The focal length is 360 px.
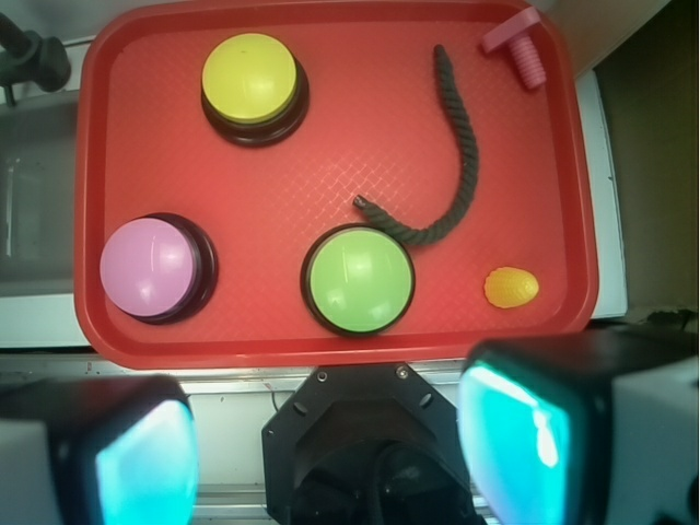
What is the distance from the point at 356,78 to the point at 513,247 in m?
0.190

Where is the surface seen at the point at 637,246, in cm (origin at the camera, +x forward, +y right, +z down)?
(28.6, 25.8, -1.8)

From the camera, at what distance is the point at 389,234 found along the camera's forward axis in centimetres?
27.6

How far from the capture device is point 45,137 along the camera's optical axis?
30.2cm

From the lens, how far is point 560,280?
288 millimetres

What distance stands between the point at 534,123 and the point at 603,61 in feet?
0.304

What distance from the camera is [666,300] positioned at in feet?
0.865

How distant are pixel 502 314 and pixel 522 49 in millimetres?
217

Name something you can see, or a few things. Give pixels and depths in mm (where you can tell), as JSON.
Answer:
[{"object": "pink bolt", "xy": [520, 42], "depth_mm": 277}, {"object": "yellow button", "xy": [249, 77], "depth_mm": 255}, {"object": "green button", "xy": [358, 279], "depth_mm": 251}, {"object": "dark rope", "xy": [465, 164]}, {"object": "pink button", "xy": [149, 268], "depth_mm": 244}, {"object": "small yellow cone", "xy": [511, 287], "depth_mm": 265}]

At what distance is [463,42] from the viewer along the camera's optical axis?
0.299 m

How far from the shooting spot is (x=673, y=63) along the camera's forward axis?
0.746 ft

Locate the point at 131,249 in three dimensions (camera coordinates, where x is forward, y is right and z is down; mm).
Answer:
(243, -138, -12)

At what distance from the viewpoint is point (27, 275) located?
0.980 feet

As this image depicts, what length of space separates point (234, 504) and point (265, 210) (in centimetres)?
23.6

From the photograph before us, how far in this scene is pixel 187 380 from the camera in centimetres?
28.3
